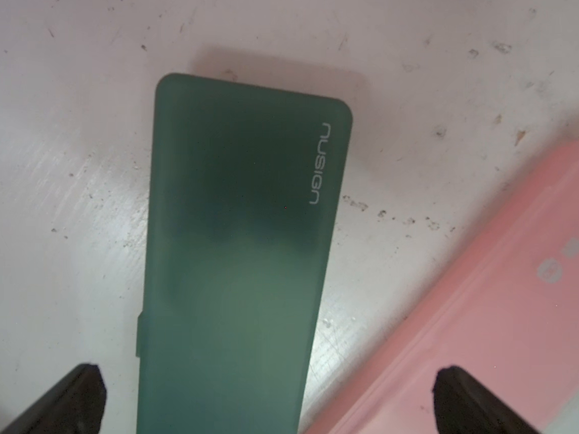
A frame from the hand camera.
> How far must I translate sideways so my jaws align with the dark green case at (248, 146), in centimetres? Return JSON. Positive means right.
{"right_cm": -0.8}
> Quick one: in the hand's frame, is the dark green case at (248, 146) up or down from the tool line, and how far, in centimetres? Return JSON. Positive means down.
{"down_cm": -4.8}
> find the forward offset of the dark green case at (248, 146) from the fingertips along the gripper's pointing direction
Give it in centimetres. Return JSON.
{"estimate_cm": 5.0}
